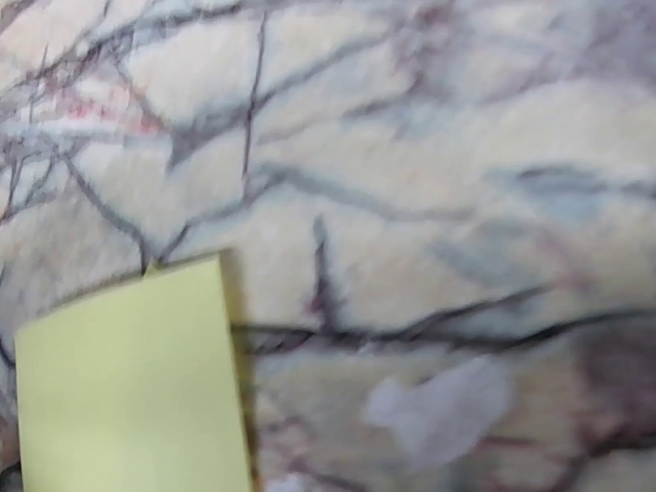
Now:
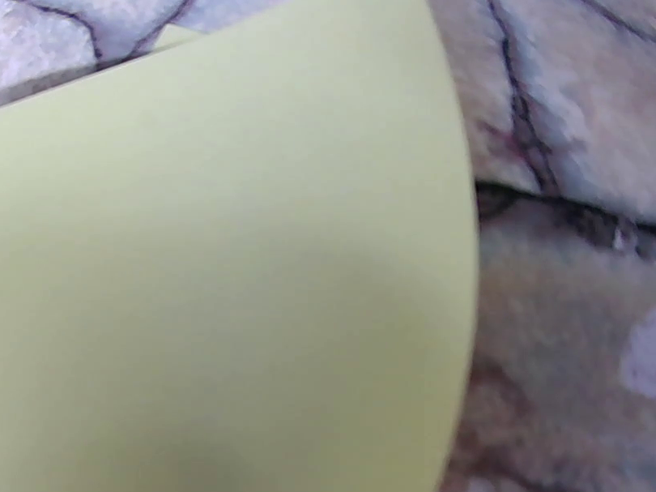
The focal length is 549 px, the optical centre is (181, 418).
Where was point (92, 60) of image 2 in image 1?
[139, 265]
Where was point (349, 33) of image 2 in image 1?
[247, 256]
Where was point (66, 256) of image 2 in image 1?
[122, 368]
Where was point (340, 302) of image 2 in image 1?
[232, 391]
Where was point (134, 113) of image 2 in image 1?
[155, 298]
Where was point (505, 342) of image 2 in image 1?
[302, 405]
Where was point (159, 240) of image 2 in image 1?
[162, 362]
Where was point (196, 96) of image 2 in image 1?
[181, 291]
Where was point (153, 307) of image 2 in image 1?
[157, 394]
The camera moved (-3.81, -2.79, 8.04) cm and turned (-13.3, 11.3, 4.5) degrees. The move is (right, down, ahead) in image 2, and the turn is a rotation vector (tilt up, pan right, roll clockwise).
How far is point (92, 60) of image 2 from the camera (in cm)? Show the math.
In image 1: (139, 265)
Lens distortion: too large to triangulate
Depth by eye ≈ 7.8 cm
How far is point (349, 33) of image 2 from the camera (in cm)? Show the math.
In image 1: (247, 256)
Lens distortion: too large to triangulate
Depth by eye ≈ 5.7 cm
